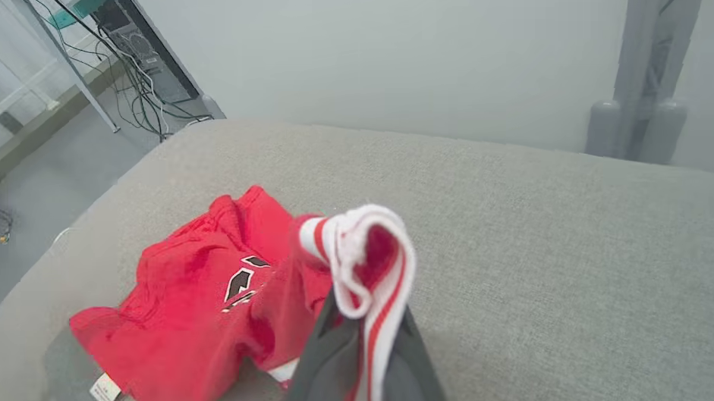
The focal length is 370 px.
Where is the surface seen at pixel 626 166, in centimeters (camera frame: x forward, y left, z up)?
(31.7, -22.7, 2.9)

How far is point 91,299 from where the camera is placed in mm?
405

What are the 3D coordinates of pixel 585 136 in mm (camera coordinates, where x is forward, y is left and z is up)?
(601, -360, 101)

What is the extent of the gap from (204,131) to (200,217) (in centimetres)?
27.4

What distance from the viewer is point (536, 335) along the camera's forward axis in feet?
0.742

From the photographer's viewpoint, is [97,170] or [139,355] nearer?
[139,355]

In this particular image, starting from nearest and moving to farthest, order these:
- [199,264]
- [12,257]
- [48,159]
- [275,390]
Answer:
1. [275,390]
2. [199,264]
3. [12,257]
4. [48,159]

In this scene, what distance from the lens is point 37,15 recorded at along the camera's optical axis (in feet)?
4.716

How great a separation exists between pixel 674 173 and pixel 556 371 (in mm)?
204

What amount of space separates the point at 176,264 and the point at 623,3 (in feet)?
1.905

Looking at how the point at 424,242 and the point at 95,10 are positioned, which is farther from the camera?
the point at 95,10

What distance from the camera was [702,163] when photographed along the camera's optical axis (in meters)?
0.533

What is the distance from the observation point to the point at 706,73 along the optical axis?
463mm

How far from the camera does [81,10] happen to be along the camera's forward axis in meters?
1.376

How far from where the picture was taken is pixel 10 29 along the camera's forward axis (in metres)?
2.296

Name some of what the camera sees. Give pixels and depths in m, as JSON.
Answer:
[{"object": "rack", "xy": [124, 26], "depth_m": 1.541}]

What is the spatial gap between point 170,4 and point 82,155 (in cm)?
164.3

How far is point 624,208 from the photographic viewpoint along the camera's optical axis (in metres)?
0.281
